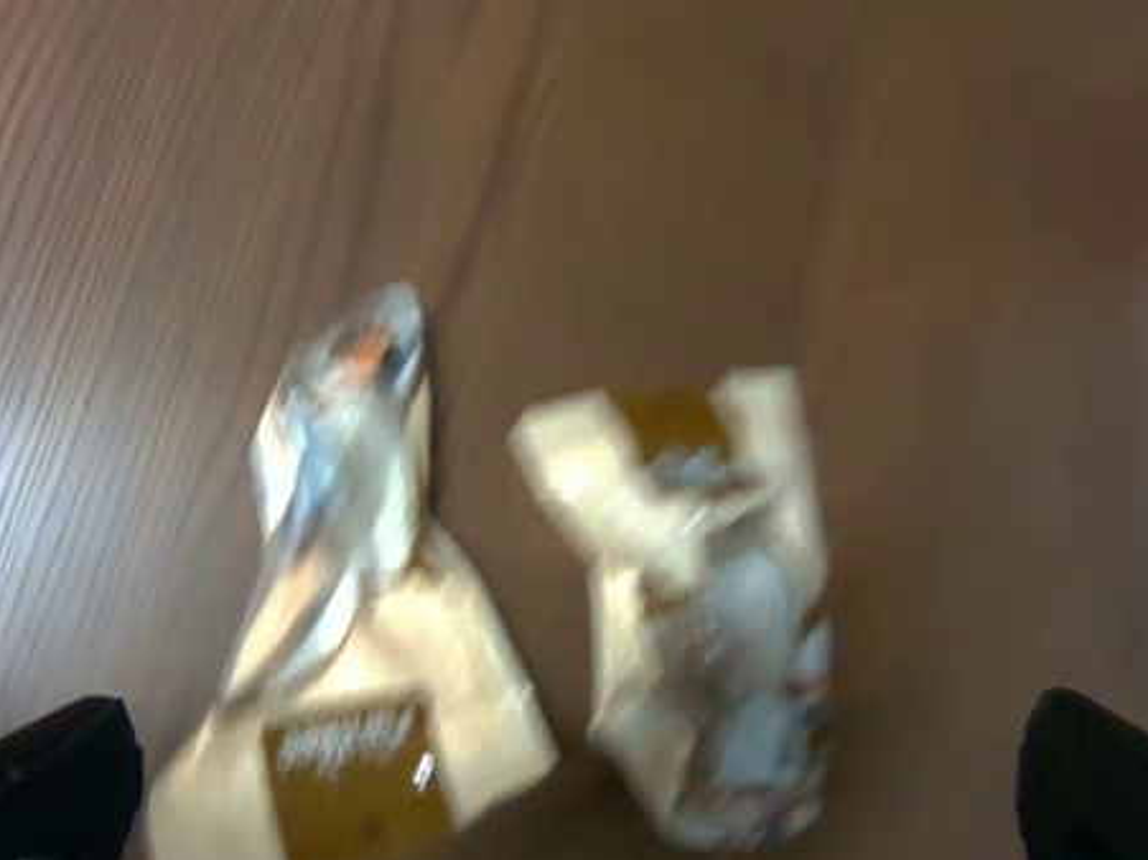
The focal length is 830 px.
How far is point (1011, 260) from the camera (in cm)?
49.3
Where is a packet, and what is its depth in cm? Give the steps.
Pixel: (665, 471)
Opposite edges: (651, 395), (728, 846)
Apparent size = √((728 - 651)² + (846 - 395)²) = 458 px
Physical size ≈ 21.2 cm
Depth = focal length × physical size / apparent size = 830 × 21.2 / 458 = 38.4 cm
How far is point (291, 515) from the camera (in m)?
0.32
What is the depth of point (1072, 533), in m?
0.48
